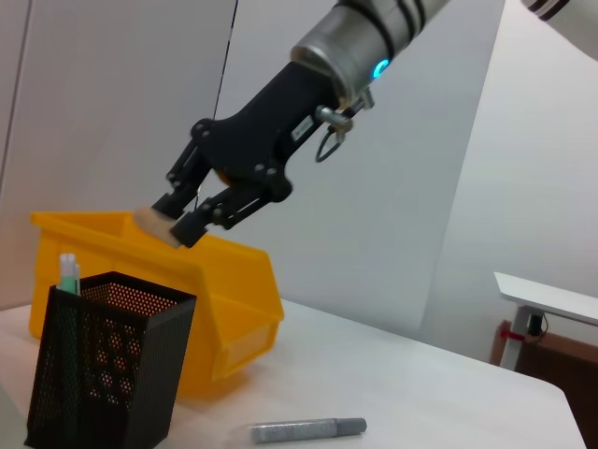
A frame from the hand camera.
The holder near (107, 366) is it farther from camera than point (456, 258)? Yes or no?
no
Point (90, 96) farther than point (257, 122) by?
264 millimeters
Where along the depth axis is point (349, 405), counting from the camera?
563 millimeters
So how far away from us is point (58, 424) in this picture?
369 millimeters
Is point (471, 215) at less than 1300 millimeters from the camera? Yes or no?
no
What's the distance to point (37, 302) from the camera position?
544 millimeters
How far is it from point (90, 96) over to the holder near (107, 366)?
398 millimeters
